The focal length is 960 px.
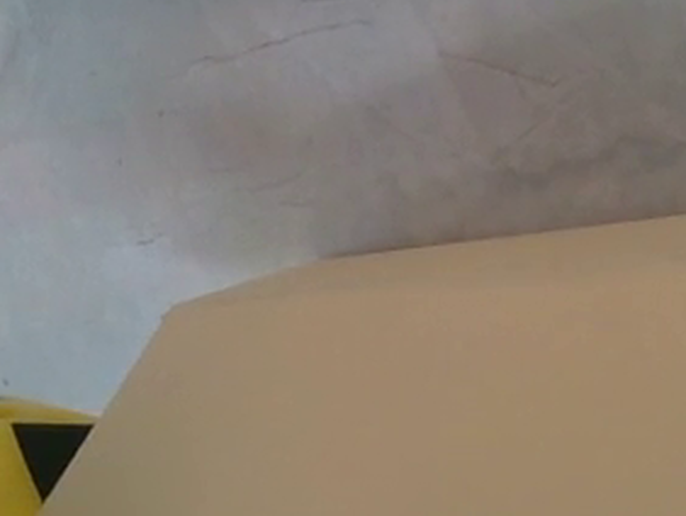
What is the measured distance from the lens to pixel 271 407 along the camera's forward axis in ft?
0.479

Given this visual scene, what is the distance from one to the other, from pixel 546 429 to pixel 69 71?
22.1 cm

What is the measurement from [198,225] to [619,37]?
0.138 metres

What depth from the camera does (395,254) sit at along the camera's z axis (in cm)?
20.2

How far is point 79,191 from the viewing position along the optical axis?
0.304m

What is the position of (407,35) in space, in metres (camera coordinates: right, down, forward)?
(0.013, -0.044, 0.190)

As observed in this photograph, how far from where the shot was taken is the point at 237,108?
236 millimetres

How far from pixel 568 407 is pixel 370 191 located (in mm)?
112

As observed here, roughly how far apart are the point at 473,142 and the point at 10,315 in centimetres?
23.8

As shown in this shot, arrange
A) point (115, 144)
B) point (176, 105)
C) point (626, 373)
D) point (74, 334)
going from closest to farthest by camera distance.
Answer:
1. point (626, 373)
2. point (176, 105)
3. point (115, 144)
4. point (74, 334)

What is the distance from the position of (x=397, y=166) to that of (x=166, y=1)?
0.270 ft

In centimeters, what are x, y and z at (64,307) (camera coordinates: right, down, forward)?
(-9.2, 1.7, 33.4)

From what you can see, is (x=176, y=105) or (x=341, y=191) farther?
(x=176, y=105)

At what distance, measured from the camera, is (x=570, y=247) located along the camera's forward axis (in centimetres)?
14.6

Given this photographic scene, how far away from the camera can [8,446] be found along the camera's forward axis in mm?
201

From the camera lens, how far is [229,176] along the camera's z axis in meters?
0.245

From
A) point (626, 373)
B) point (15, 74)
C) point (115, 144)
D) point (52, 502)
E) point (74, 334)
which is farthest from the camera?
point (74, 334)

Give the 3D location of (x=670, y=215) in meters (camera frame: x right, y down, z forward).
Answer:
(0.055, -0.007, 0.156)

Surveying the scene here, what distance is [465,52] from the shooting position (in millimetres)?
180

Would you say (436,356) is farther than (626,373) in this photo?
Yes

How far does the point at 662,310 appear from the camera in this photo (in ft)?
0.341
